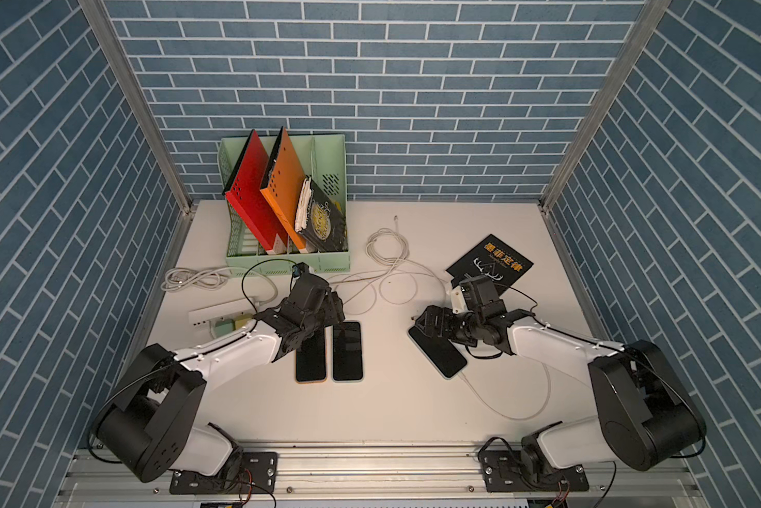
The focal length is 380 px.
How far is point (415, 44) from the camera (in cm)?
88.1
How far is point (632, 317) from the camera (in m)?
0.909
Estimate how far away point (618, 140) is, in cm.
95.0
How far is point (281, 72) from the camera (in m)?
0.938
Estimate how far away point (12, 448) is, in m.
0.631
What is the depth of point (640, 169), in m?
0.878
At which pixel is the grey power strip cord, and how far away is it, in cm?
(211, 276), 99.3 cm
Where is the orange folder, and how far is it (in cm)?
(284, 174), 89.7 cm
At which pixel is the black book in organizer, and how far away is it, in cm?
(320, 224), 99.5 cm
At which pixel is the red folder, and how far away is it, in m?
(244, 191), 0.866 m
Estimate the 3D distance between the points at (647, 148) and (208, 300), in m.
1.114
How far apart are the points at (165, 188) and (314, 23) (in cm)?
66.6
